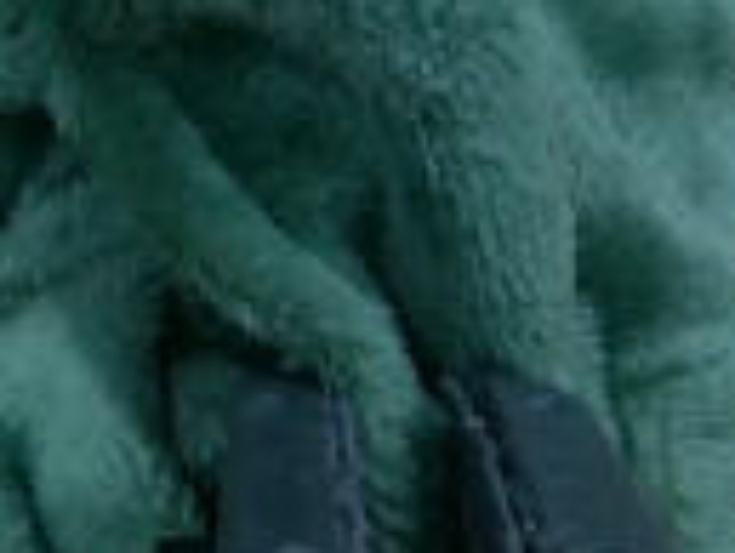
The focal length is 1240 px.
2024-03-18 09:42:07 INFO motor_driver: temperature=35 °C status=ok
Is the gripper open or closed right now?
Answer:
Partly open
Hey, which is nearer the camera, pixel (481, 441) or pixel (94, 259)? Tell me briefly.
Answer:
Of pixel (481, 441) and pixel (94, 259), nearest the camera position is pixel (481, 441).
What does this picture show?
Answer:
Two dark gripper fingers reach into a rumpled, fluffy green fabric that fills the view.
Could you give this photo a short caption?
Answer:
Gripper fingers on soft, plush folds
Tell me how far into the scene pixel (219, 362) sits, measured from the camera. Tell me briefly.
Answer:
Looking through the camera, pixel (219, 362) is about 4.2 inches away.
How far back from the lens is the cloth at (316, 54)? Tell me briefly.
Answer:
The distance between the lens and the cloth at (316, 54) is 4.0 inches.
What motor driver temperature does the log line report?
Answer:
35 °C
